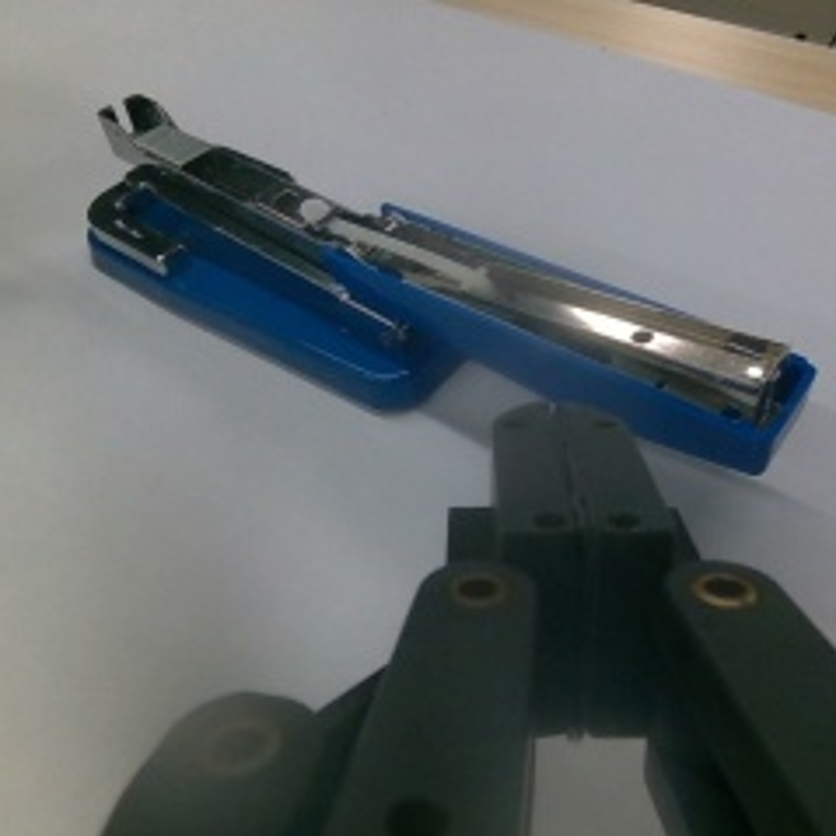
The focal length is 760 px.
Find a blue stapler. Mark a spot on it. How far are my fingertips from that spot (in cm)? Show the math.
Where the fingertips would meet: pixel (545, 463), depth ~ 11.2 cm
Blue stapler: pixel (376, 299), depth ~ 18.5 cm
Forward = object depth - fingertip depth = 18.5 - 11.2 = 7.3 cm
Right of the fingertips ~ -3.5 cm
Down from the fingertips ~ -3.5 cm
Total distance = sqrt(forward**2 + right**2 + down**2) = sqrt(7.3**2 + (-3.5)**2 + (-3.5)**2) = 8.8 cm
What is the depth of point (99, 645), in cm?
15.5
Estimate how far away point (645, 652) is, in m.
0.077
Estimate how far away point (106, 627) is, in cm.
15.7
